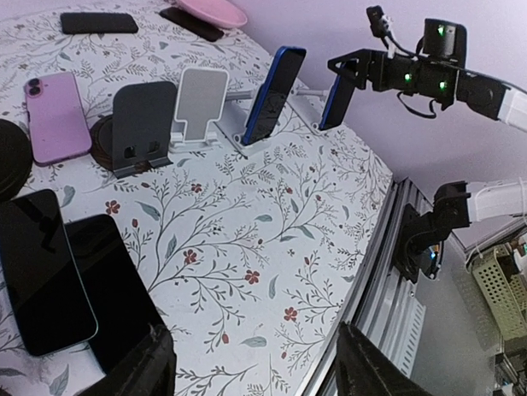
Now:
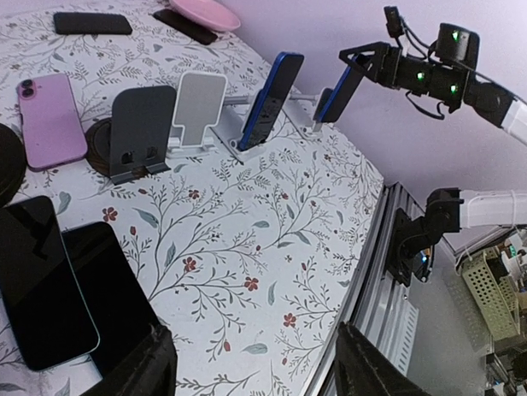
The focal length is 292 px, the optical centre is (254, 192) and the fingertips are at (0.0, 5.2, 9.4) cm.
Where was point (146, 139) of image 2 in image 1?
[148, 134]
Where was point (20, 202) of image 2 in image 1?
[26, 195]
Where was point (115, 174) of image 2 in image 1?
[118, 168]
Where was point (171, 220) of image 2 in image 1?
[173, 213]
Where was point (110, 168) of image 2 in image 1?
[113, 162]
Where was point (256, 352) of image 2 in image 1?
[255, 345]
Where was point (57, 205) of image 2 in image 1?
[61, 198]
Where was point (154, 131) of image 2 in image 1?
[155, 126]
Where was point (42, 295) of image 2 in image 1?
[45, 285]
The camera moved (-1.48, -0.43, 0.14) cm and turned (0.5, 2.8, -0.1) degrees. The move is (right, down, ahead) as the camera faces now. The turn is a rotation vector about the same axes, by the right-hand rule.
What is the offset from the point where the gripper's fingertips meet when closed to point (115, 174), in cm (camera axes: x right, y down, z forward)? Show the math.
Match in image 1: (118, 168)
Lens distortion: noticeable, but triangulation still works here
Corrected for the turn = (118, 168) rotated by (-0.5, -2.8, 0.1) degrees = (100, 170)
Parallax in x = 100 - 115 = -15 px
Pixels from centre = 100 - 254 = -154 px
Depth = (focal length * move right - pixels from centre * move ahead) / parallax = (292 * (-1.48) - (-154) * 0.14) / (-15) = (-432.16 - (-21.56)) / (-15) = -410.6 / (-15) = 27.4 cm
Right of the camera ≈ -14.2 cm
Down from the camera ≈ -1.9 cm
From the fingertips = (right, down, depth) - fingertips = (-14.2, -1.9, 27.4) - (0.0, 5.2, 9.4) = (-14.2, -7.1, 18.0) cm
Is that point where the fingertips would close? no
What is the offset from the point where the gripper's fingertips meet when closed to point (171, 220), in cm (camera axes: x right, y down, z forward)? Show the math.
Match in image 1: (173, 213)
Lens distortion: small
Corrected for the turn = (173, 213) rotated by (-0.5, -2.8, 0.1) degrees = (157, 216)
Parallax in x = 157 - 171 = -14 px
Pixels from centre = 157 - 254 = -97 px
Depth = (focal length * move right - pixels from centre * move ahead) / parallax = (292 * (-1.48) - (-97) * 0.14) / (-14) = (-432.16 - (-13.58)) / (-14) = -418.58 / (-14) = 29.9 cm
Right of the camera ≈ -8.8 cm
Down from the camera ≈ 2.9 cm
From the fingertips = (right, down, depth) - fingertips = (-8.8, 2.9, 29.9) - (0.0, 5.2, 9.4) = (-8.8, -2.3, 20.5) cm
Is that point where the fingertips would close? no
